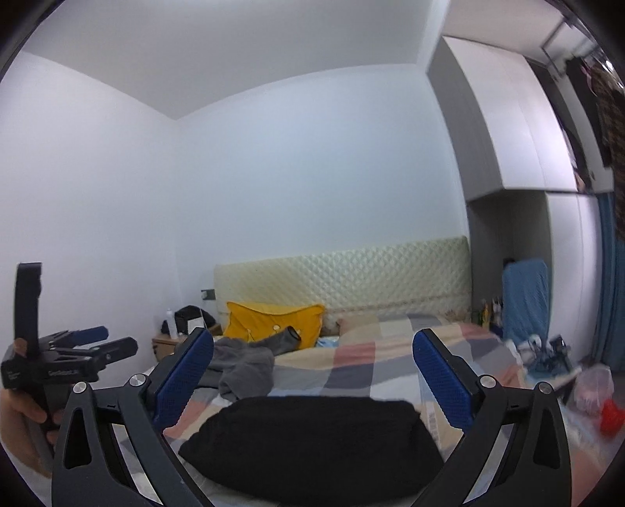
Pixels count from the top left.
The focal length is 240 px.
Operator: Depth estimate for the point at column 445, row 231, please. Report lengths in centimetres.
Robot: around 134.7 cm
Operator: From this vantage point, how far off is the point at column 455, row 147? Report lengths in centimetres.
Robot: around 121.7 cm
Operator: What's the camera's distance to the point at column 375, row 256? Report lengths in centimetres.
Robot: around 137.9 cm
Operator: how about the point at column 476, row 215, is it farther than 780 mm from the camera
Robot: yes
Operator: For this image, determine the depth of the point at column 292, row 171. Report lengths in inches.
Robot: around 60.9 in
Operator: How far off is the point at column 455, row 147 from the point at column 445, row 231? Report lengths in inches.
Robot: around 22.2 in
